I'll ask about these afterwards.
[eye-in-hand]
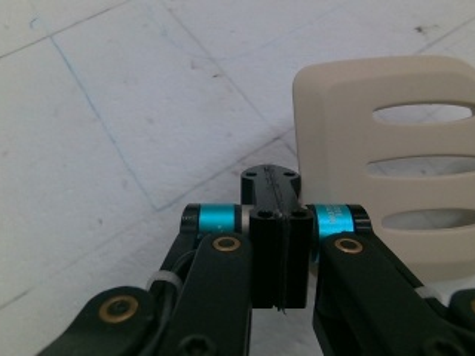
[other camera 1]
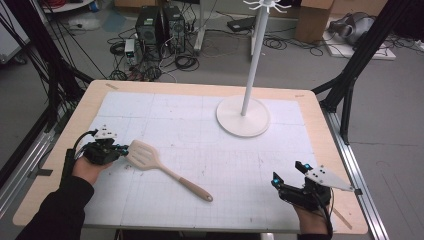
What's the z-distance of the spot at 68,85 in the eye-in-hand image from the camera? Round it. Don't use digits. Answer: Sixteen centimetres.
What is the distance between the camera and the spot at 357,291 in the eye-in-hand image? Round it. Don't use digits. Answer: Six centimetres.
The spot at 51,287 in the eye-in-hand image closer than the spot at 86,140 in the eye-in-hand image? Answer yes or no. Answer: Yes.
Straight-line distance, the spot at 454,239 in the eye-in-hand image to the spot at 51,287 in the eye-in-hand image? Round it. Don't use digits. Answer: Fourteen centimetres.
